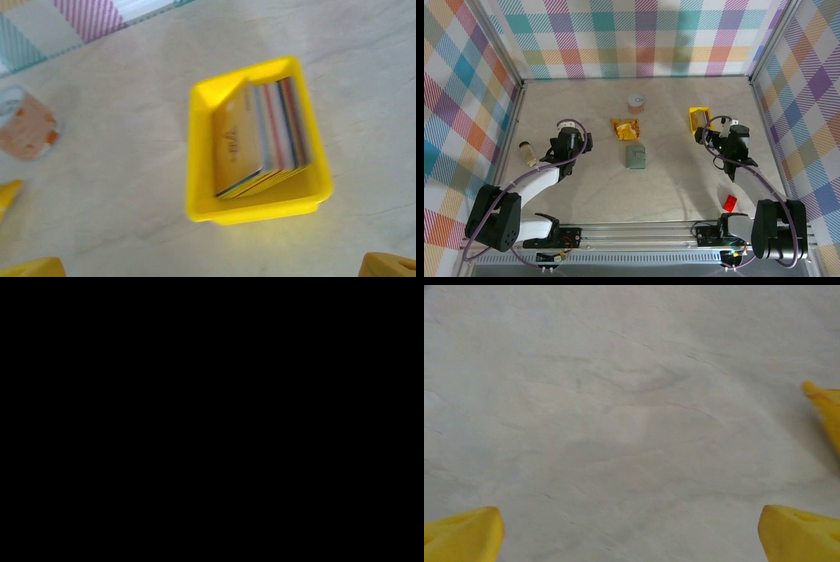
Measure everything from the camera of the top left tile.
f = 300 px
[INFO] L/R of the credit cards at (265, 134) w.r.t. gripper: right
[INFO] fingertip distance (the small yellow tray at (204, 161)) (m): 0.146
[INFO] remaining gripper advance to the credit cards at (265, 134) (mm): 133
